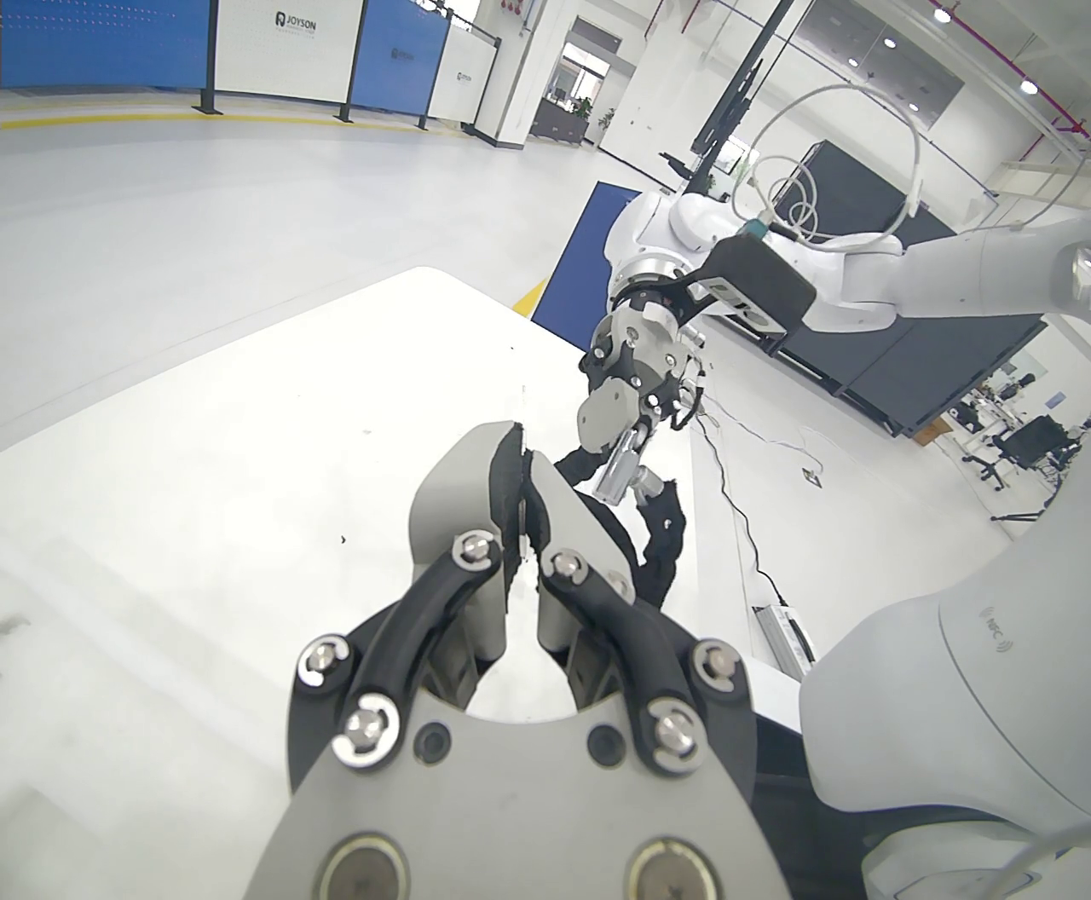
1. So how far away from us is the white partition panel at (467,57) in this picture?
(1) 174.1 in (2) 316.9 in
(1)
